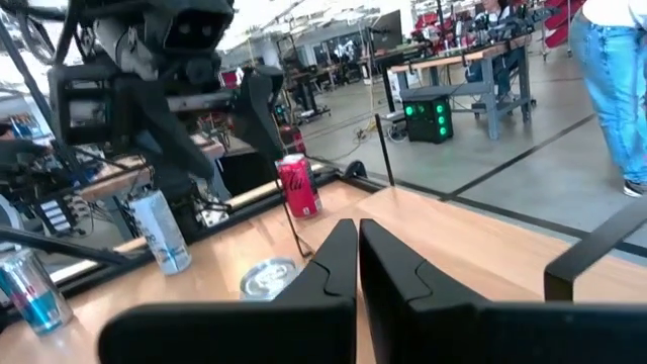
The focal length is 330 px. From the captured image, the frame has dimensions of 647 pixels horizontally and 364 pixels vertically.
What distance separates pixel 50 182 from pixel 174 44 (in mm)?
2162

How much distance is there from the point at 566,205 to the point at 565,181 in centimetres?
33.4

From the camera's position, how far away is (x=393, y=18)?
4030mm

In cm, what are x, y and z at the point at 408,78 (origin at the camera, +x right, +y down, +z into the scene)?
(110.9, -134.8, 425.5)

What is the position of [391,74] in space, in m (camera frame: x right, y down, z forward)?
(0.896, -1.414, 4.301)

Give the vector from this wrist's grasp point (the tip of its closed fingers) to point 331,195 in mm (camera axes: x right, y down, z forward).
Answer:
(7, 11, 640)

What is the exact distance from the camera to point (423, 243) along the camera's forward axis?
1.342ft

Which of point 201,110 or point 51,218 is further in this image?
point 51,218

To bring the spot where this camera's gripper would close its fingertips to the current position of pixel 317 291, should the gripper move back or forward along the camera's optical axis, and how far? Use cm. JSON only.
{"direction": "back", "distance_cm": 4.7}

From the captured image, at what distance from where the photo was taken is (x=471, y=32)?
3426mm

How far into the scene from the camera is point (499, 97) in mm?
3588

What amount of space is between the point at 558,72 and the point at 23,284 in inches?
245.07

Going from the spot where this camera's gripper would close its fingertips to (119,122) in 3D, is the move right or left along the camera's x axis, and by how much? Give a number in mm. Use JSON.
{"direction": "left", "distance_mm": 146}

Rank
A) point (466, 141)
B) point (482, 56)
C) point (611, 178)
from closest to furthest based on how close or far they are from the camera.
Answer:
point (611, 178) → point (482, 56) → point (466, 141)

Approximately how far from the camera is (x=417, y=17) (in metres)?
4.158

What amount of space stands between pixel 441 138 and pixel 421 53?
3.572 ft

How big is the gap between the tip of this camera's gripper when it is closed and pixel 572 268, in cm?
9.4

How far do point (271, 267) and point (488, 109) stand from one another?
3.622 m

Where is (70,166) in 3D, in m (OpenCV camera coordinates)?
(-1.520, -0.098, 1.963)

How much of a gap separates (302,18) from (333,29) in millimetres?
500

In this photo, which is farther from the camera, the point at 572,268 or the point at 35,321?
the point at 35,321

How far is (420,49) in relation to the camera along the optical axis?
3850mm

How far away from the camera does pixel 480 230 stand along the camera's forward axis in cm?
40.2

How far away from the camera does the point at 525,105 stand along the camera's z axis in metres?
3.628

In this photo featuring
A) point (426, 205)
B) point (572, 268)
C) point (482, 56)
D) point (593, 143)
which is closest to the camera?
point (572, 268)

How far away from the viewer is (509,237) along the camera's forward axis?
374mm

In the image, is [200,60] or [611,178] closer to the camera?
[200,60]
